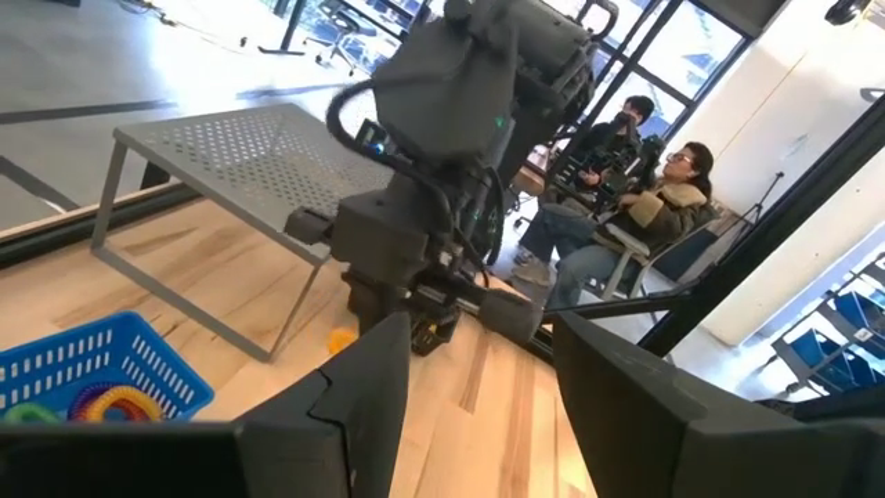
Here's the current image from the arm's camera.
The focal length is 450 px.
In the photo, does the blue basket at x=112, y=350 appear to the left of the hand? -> yes
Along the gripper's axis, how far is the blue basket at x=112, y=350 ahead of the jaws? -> 23.4 cm
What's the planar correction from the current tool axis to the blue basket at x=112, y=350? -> 29.9 cm left and 15.5 cm down
